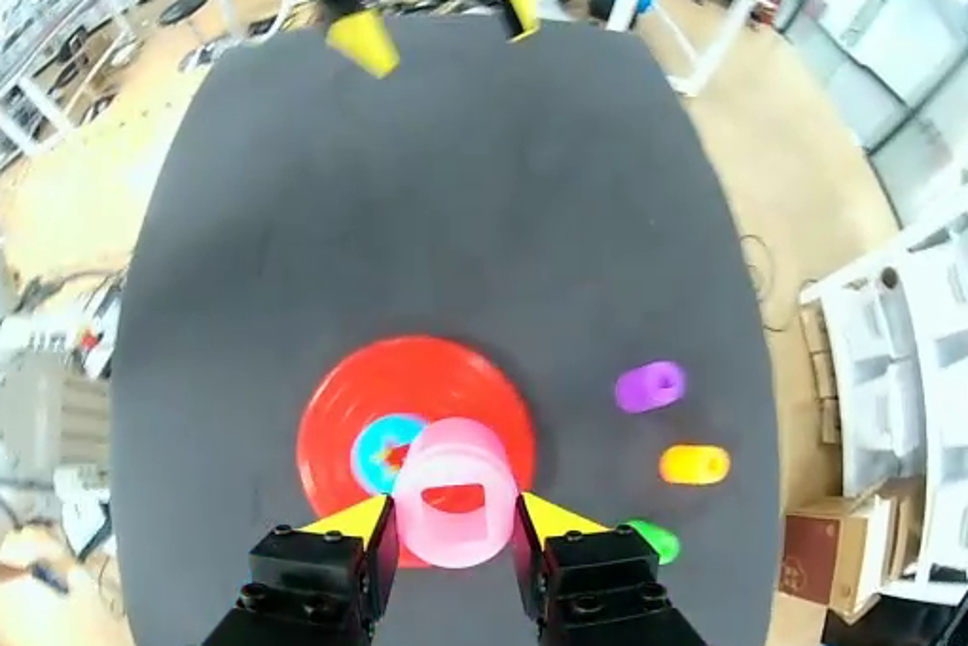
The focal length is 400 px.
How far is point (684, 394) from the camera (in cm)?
30.9
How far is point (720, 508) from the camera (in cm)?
28.8
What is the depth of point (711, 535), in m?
0.28
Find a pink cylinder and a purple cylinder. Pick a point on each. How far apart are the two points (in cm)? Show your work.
Pink cylinder: at (459, 451), depth ≈ 11.3 cm
Purple cylinder: at (648, 387), depth ≈ 26.9 cm
Gap across the image ≈ 13.2 cm
Depth gap = 26.9 - 11.3 = 15.6 cm
Total distance = √(gap across the image² + depth gap²) = √(13.2² + 15.6²) = 20.4 cm
